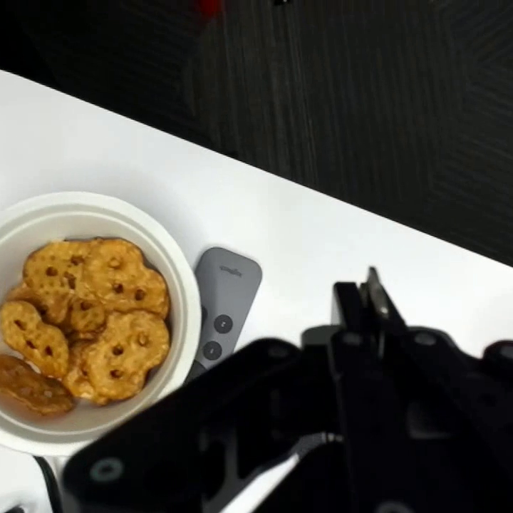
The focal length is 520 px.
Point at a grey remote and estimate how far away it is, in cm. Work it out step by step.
Position in the image: (230, 286)
Edge pixels: (194, 358), (237, 252)
Size in pixels = sqrt((237 - 194)^2 + (358 - 252)^2) = 114 px
Physical size: about 7.9 cm
Depth = focal length * physical size / size in pixels = 520 * 7.9 / 114 = 36.0 cm
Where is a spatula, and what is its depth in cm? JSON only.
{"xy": [379, 299], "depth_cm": 15.3}
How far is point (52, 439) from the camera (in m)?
0.299
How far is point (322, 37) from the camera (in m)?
1.236
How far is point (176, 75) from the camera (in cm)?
120.1
